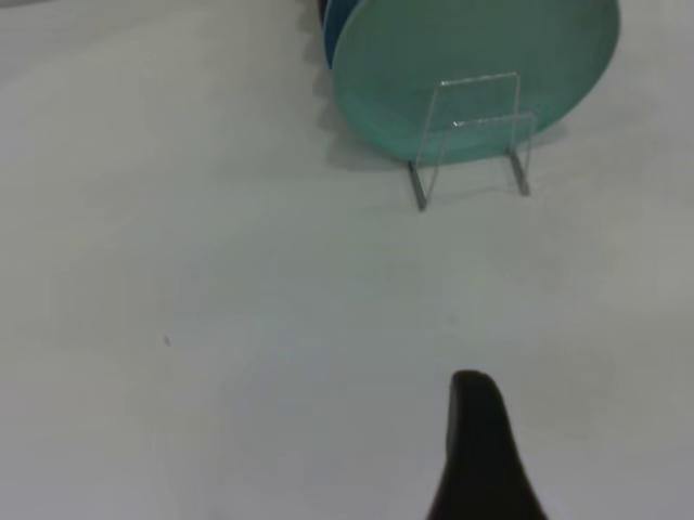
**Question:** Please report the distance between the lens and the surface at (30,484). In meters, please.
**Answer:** 0.464 meters

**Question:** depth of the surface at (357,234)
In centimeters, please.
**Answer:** 52.7 centimeters

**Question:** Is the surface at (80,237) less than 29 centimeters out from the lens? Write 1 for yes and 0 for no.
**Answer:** 0

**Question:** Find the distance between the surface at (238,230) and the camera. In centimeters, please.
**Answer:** 53.4 centimeters

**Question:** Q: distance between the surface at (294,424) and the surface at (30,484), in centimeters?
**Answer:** 18.6 centimeters

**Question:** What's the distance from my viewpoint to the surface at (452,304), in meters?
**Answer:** 0.500 meters

